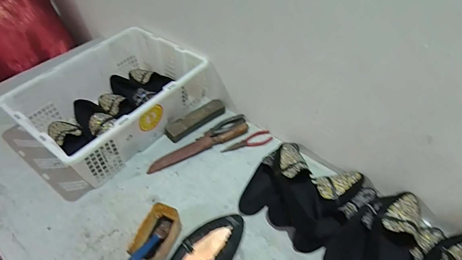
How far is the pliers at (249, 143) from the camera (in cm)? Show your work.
Opposite edges: (223, 152), (267, 130)
True size across the view ~ 14.6 cm
Size in the image = sqrt((267 - 223)**2 + (152 - 130)**2) = 49 px
Focal length ~ 310 px
Depth = focal length * true size / size in the image = 310 * 14.6 / 49 = 92.4 cm
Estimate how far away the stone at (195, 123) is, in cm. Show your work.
Opposite edges: (166, 136), (222, 101)
True size across the view ~ 19.7 cm
Size in the image = sqrt((222 - 166)**2 + (136 - 101)**2) = 66 px
Depth = focal length * true size / size in the image = 310 * 19.7 / 66 = 92.5 cm
